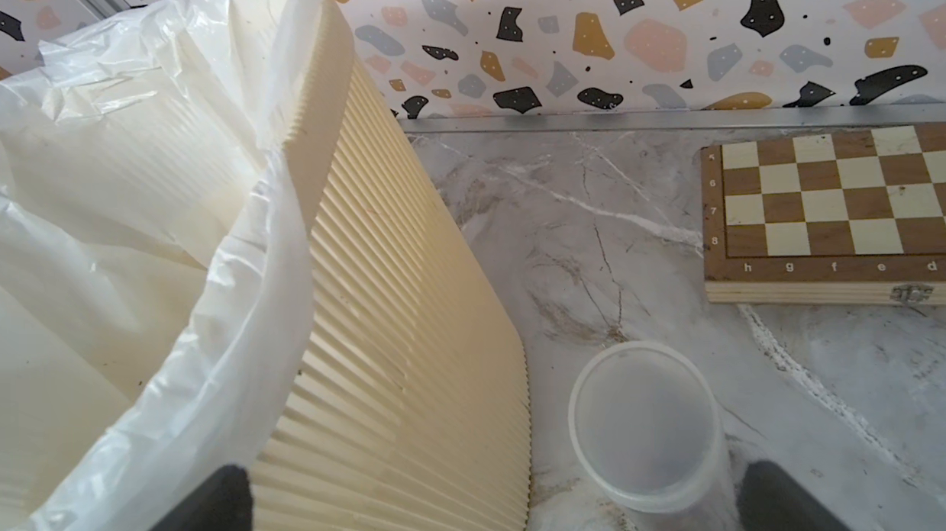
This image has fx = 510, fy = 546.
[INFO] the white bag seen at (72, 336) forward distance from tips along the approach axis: 16.2 centimeters
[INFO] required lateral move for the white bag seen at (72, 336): left
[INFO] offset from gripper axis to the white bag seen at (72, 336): left 24.2 centimeters, then down 10.7 centimeters
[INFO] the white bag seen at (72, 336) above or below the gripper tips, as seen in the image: above
